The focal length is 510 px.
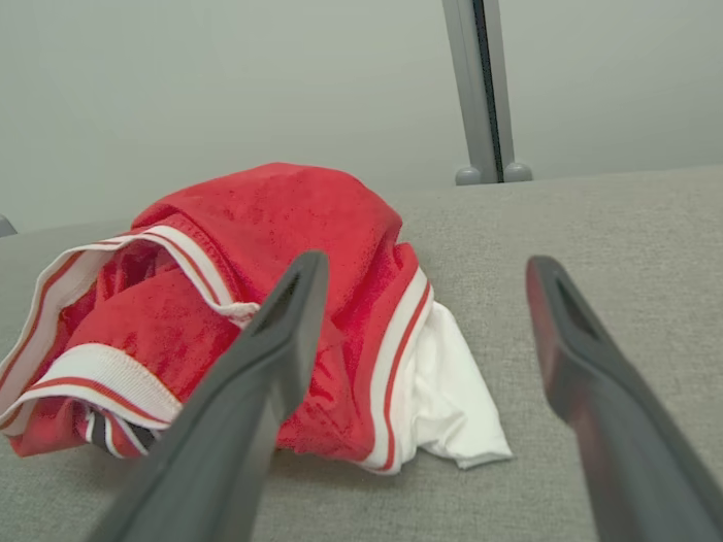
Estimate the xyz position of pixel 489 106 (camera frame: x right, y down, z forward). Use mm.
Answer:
(171, -222, 653)

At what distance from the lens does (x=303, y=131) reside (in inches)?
29.57

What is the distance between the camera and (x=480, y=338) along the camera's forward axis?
0.26 metres

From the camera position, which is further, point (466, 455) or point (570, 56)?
point (570, 56)

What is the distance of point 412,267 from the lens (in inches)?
10.44

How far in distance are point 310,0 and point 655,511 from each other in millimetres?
690

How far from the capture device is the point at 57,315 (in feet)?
0.85

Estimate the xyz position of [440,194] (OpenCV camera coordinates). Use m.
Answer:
(0.067, -0.065, 0.418)

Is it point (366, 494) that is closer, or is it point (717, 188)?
point (366, 494)

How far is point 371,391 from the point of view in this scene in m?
0.21

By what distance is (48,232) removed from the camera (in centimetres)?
60.5

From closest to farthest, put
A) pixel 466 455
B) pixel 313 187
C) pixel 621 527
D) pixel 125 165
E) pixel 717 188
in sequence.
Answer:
pixel 621 527 → pixel 466 455 → pixel 313 187 → pixel 717 188 → pixel 125 165

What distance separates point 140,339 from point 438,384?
12.5 centimetres

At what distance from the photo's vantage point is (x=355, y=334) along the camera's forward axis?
241 millimetres

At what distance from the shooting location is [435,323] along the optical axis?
25.4cm

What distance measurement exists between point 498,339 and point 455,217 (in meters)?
0.14

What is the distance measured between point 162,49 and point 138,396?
679 mm

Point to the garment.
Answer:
[269,215]
